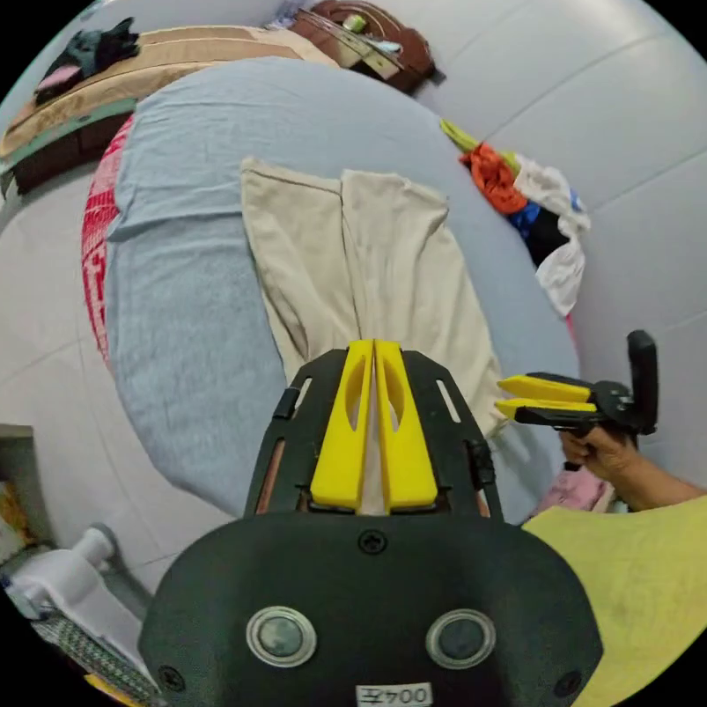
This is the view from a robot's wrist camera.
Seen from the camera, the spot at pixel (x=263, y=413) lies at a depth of 19 cm.
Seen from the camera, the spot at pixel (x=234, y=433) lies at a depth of 17 cm.
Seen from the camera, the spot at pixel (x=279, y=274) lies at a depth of 21 cm.
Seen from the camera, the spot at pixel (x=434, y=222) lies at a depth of 35 cm.
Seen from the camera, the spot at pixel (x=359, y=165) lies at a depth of 34 cm.
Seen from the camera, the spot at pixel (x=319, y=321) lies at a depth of 22 cm.
